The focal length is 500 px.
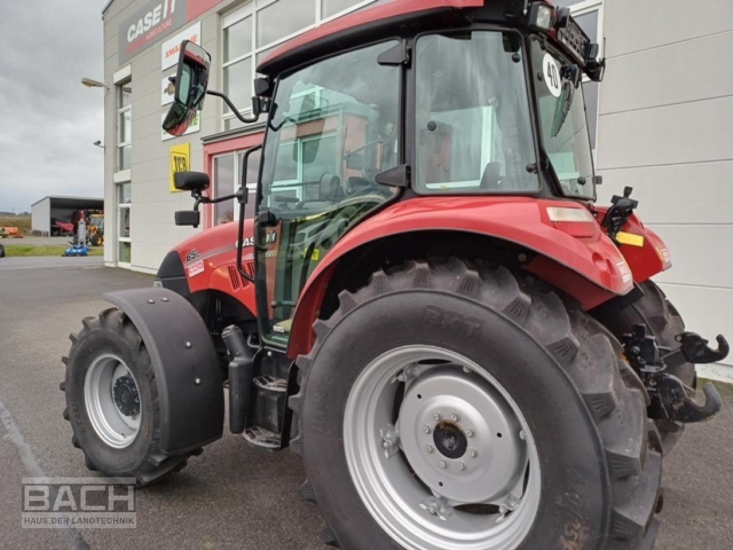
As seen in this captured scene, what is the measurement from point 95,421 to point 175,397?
811mm

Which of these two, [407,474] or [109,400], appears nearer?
[407,474]

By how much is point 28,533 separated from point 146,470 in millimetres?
542

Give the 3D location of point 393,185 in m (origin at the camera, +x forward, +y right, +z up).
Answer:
(2.04, 0.11, 0.36)

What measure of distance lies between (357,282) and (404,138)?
67 cm

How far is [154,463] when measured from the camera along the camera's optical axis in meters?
2.50

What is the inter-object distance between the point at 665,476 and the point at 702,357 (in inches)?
44.8

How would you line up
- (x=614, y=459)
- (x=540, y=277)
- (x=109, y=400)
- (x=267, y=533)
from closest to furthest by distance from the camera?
(x=614, y=459), (x=540, y=277), (x=267, y=533), (x=109, y=400)

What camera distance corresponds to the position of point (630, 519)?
1387 millimetres

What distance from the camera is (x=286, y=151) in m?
2.59

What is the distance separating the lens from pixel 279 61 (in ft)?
8.15

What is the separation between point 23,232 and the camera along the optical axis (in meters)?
48.4

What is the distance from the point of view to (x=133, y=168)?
50.8ft

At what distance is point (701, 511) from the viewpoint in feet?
8.64

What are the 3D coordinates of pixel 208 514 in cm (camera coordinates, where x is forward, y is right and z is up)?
(251, -79, -120)

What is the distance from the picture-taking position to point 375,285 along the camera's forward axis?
1.84 meters

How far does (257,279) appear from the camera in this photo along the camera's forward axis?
8.84 feet

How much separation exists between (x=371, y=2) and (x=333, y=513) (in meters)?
8.26

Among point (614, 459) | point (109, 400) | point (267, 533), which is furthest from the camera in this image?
point (109, 400)

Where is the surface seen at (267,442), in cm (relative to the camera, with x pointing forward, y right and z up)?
(238, -47, -79)

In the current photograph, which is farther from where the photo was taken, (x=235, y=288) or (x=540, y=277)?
(x=235, y=288)

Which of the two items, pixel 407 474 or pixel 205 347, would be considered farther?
pixel 205 347

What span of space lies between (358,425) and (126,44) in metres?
17.6
